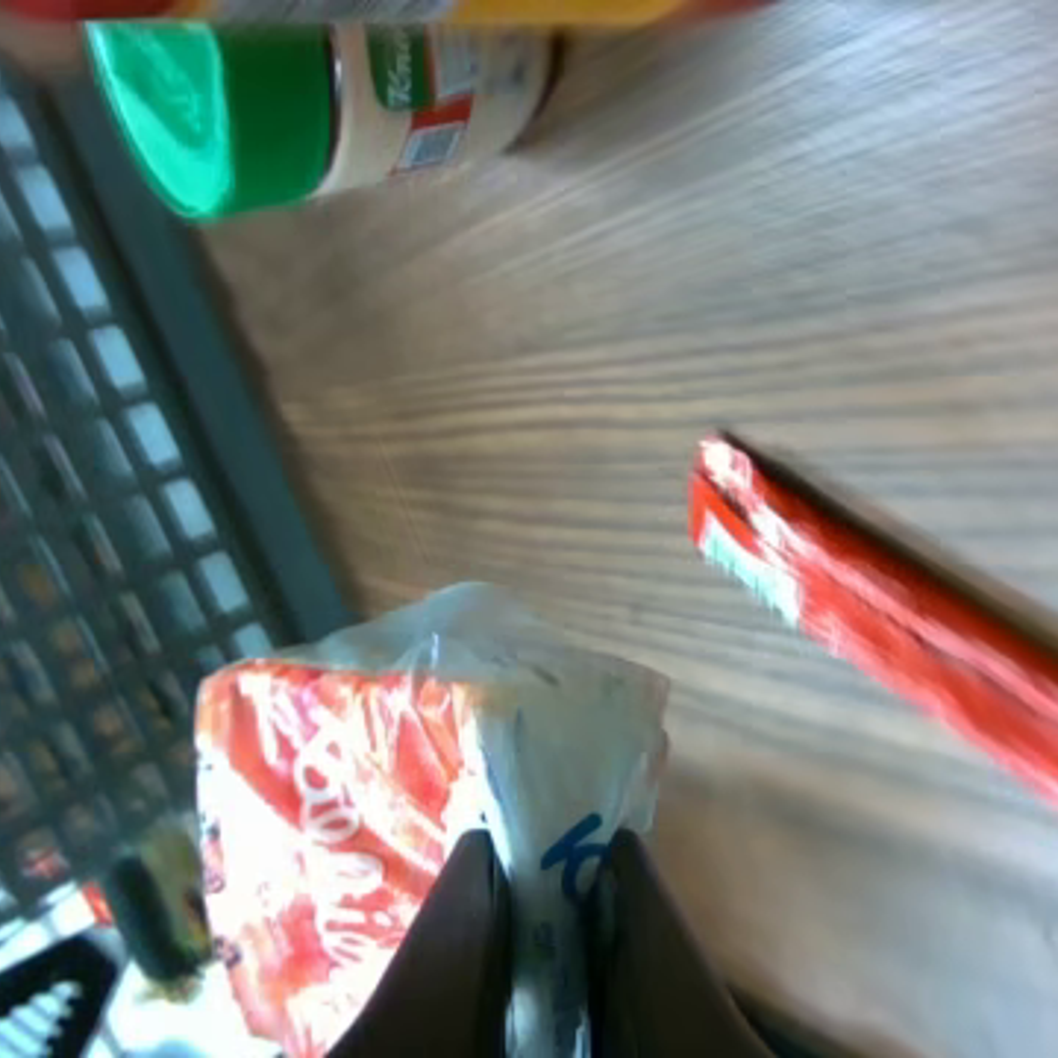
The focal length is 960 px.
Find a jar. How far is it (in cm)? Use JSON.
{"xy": [274, 116], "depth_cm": 18.2}
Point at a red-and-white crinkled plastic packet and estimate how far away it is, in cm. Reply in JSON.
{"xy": [430, 730], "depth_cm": 9.4}
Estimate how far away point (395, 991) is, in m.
0.062
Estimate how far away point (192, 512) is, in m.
0.422
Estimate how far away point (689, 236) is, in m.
0.213
